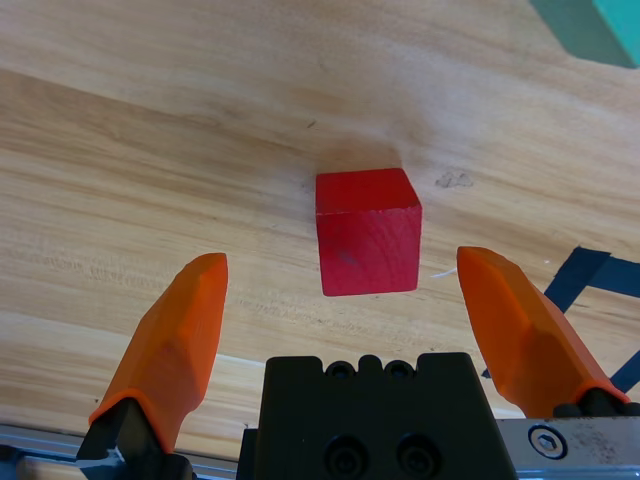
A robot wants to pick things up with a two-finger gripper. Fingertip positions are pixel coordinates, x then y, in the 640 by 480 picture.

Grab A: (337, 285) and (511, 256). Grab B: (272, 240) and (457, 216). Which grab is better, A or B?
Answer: B

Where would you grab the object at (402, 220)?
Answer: [[294, 224], [431, 214]]

